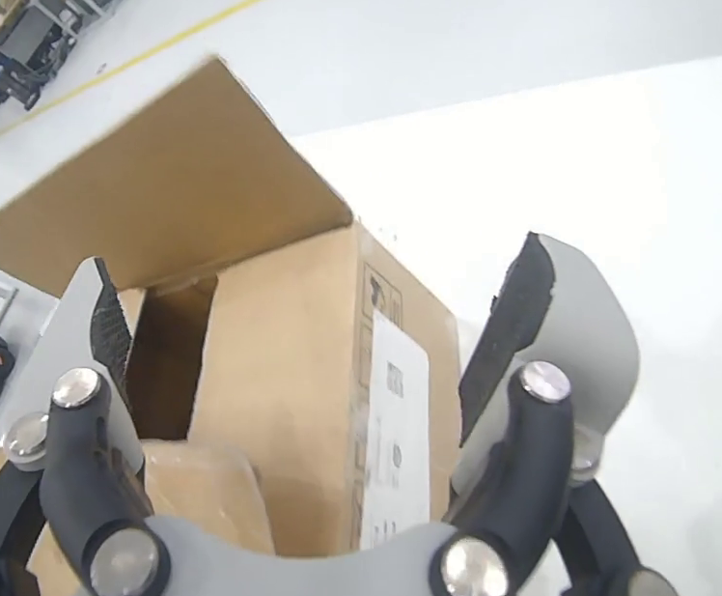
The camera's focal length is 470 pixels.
Looking at this photo, what's the depth of the point at column 538, row 29? Round it. Use a full sentence.
Answer:
The camera sees the point at column 538, row 29 at a depth of 4 ft.
Which is closer to where the photo was taken from, the point at column 48, row 64 or the point at column 243, row 19? Use a full sentence.
Answer:
Between the point at column 48, row 64 and the point at column 243, row 19, the lens is nearest to the point at column 243, row 19.
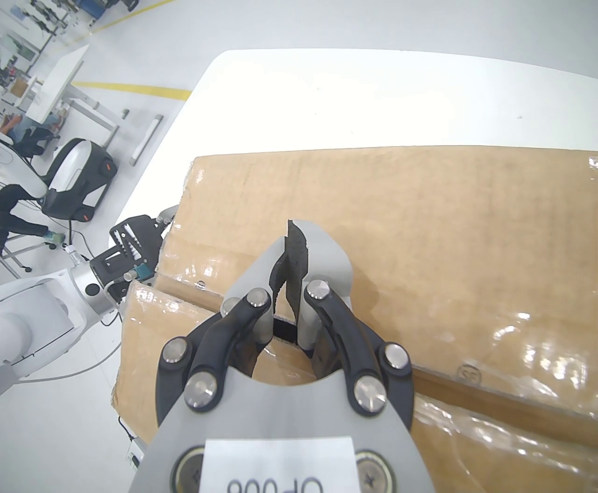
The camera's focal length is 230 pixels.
Looking at this photo, what's the depth of the point at column 293, row 15? Round it. Use a full sentence.
Answer:
The camera sees the point at column 293, row 15 at a depth of 5 ft.
Which is closer to where the photo was taken from, the point at column 474, row 247 or the point at column 292, row 146? Use a full sentence.
Answer:
Between the point at column 474, row 247 and the point at column 292, row 146, the lens is nearest to the point at column 474, row 247.
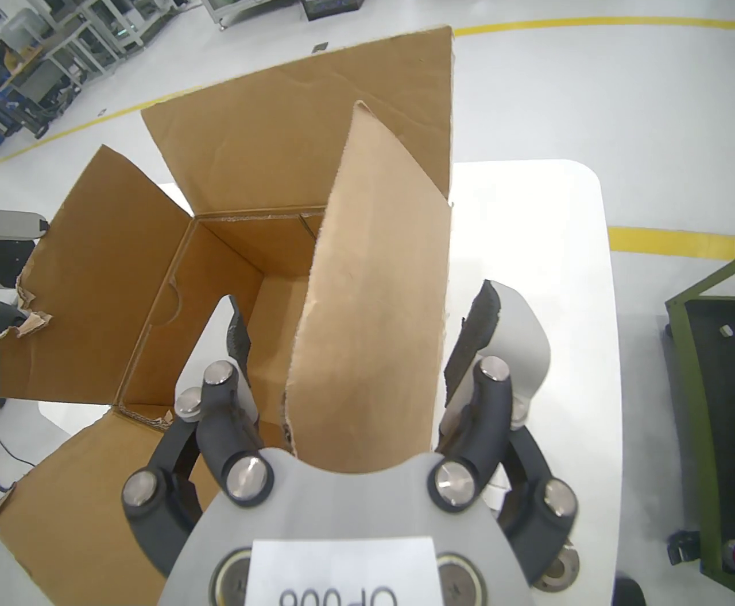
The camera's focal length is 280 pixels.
Looking at this photo, what's the depth of the point at column 196, row 70? Round it. Use a full sentence.
Answer:
The camera sees the point at column 196, row 70 at a depth of 8 ft.
Which is closer to where the photo was taken from, the point at column 385, row 554 or the point at column 616, row 287? Use a full sentence.
Answer:
Between the point at column 385, row 554 and the point at column 616, row 287, the lens is nearest to the point at column 385, row 554.
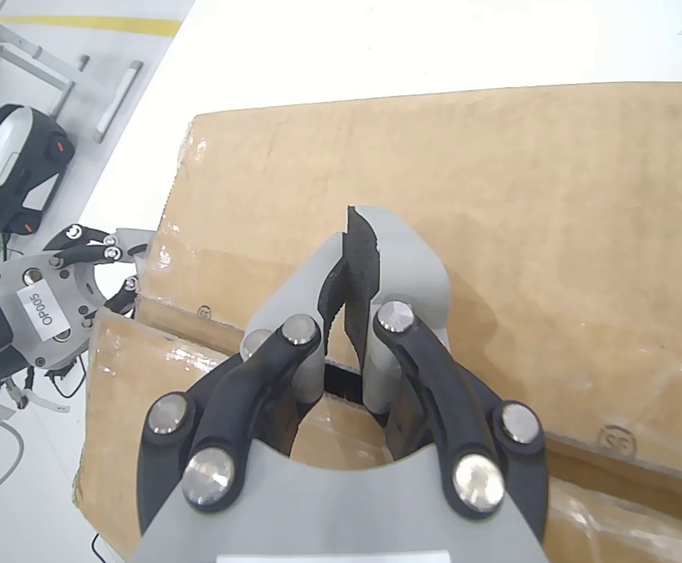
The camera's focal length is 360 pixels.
Looking at this photo, what's the depth of the point at column 24, row 132? Round it. Use a full sentence.
Answer:
The camera sees the point at column 24, row 132 at a depth of 5 ft.
Which is closer to where the photo was taken from, the point at column 548, row 163 or the point at column 83, row 121? Use a full sentence.
Answer:
Between the point at column 548, row 163 and the point at column 83, row 121, the lens is nearest to the point at column 548, row 163.
